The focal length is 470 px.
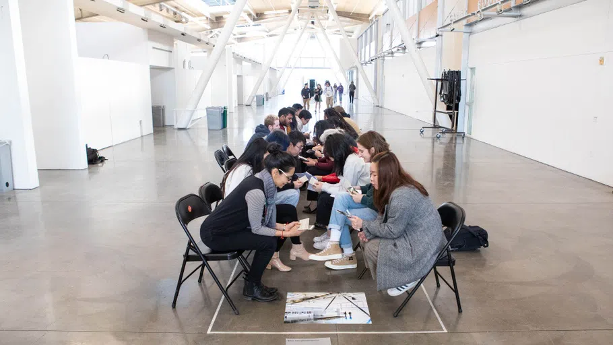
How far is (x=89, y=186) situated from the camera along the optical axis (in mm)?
7961

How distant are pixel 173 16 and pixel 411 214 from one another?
22.9 metres

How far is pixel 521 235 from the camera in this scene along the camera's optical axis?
17.9ft

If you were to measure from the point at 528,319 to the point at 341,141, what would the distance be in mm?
2537

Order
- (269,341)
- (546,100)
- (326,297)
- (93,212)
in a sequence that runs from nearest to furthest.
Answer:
1. (269,341)
2. (326,297)
3. (93,212)
4. (546,100)

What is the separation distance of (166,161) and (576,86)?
8.51m

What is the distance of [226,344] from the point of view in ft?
10.4

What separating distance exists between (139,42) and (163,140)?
4.03 meters

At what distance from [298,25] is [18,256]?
43.6 m

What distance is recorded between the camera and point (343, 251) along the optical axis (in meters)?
4.61

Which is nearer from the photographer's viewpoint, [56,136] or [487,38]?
[56,136]

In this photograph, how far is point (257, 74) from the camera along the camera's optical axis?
49062 millimetres

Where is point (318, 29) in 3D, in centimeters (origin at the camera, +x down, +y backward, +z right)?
(-1522, -5038, 126)

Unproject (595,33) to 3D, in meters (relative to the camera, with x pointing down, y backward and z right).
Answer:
(-2.46, -8.35, 5.12)

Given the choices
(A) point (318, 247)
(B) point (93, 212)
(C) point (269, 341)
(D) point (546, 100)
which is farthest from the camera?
(D) point (546, 100)

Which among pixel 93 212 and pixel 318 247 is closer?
pixel 318 247

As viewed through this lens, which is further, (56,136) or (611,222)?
(56,136)

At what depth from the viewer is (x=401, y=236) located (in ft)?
11.3

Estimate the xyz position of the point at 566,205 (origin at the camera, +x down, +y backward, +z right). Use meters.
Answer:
(0.47, -6.75, 3.72)

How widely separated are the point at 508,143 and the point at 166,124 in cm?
1301

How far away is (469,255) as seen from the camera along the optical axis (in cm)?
486

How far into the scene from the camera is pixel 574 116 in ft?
29.7

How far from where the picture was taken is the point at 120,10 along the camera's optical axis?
496 inches
